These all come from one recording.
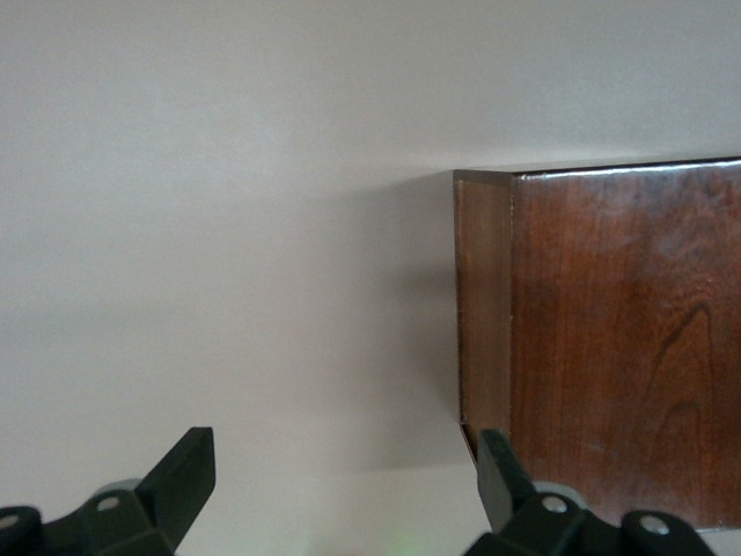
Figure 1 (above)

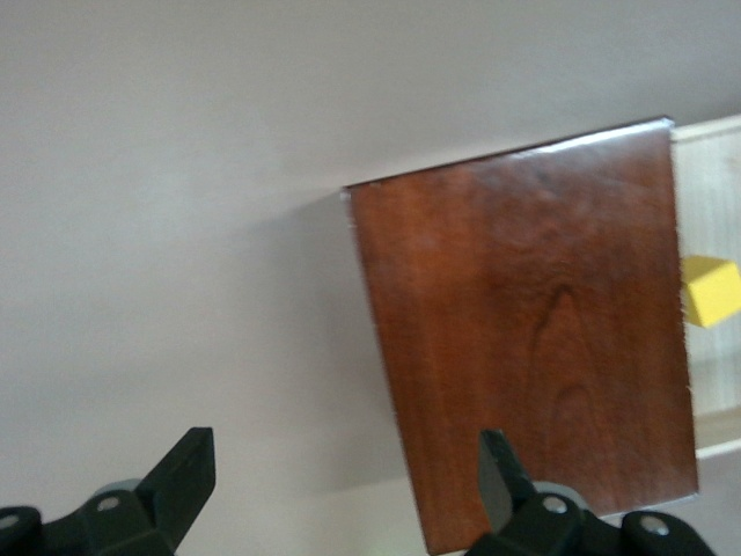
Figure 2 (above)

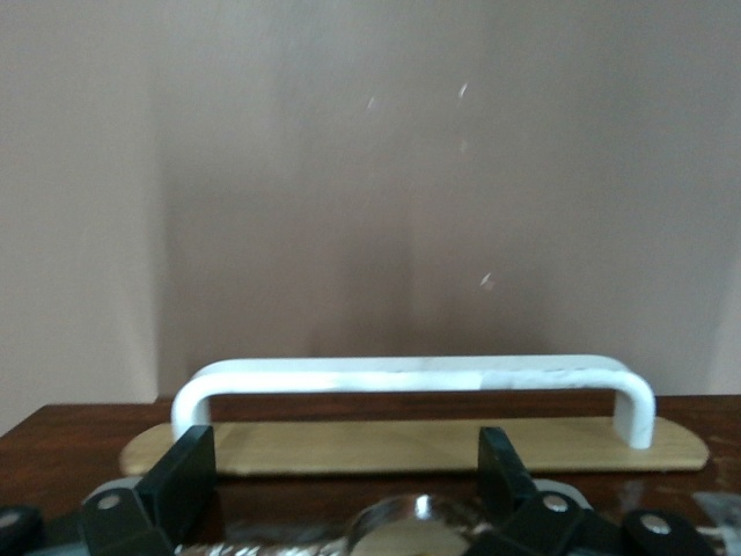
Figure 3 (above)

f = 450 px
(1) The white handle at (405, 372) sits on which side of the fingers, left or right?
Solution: right
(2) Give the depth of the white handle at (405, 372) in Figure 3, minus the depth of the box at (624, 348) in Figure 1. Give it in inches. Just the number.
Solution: -8.4
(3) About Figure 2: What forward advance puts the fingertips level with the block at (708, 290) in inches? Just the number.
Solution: 10.7
